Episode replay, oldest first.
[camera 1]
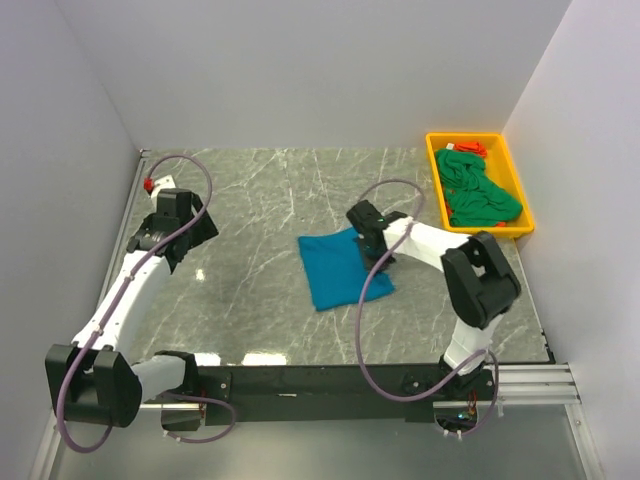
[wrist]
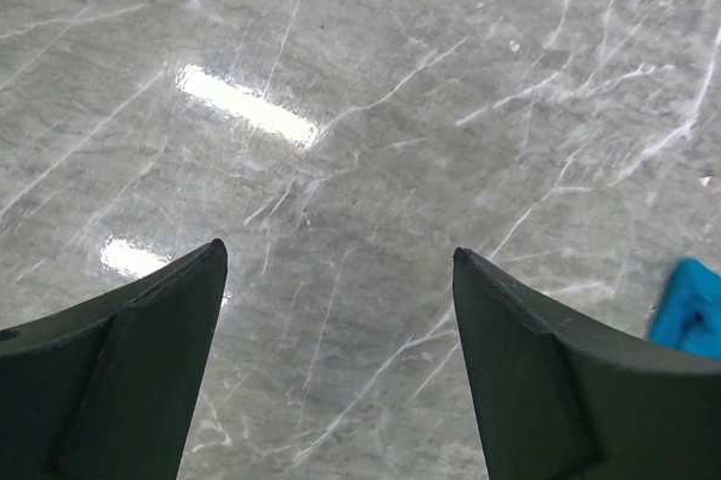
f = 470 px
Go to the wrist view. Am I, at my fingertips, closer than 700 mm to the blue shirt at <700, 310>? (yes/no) yes
